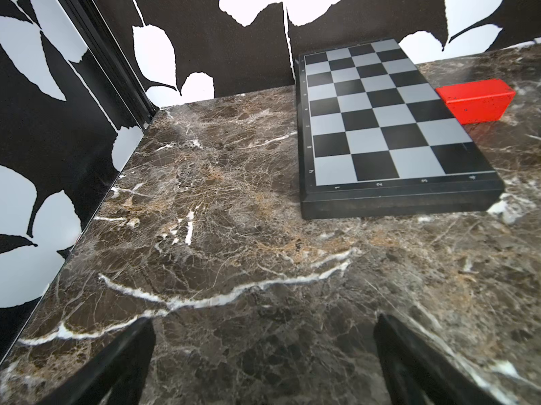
- range to the spot at pixel (71, 123) (inches): 12
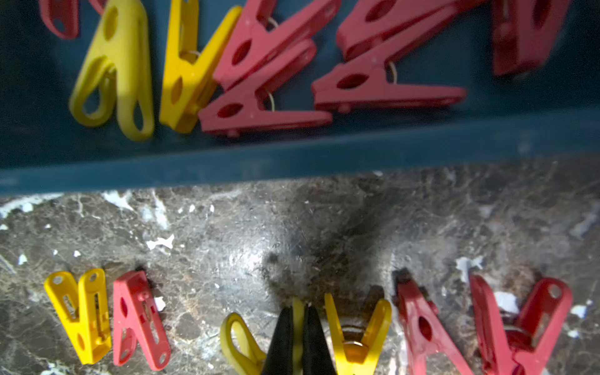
- range to the spot at pixel (483, 192) (inches): 4
